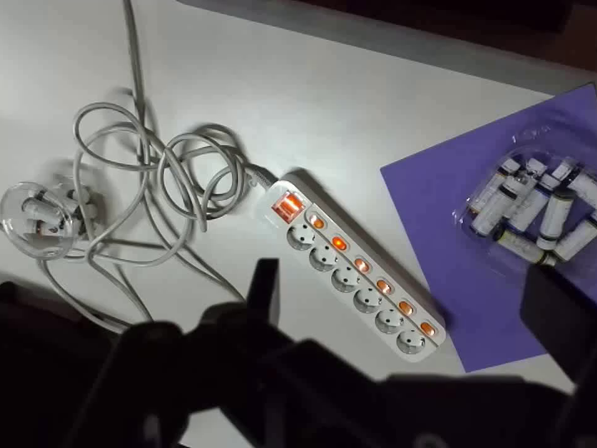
Could you estimate how far the purple sheet at column 446, row 249 is from the camera? -> 607 mm.
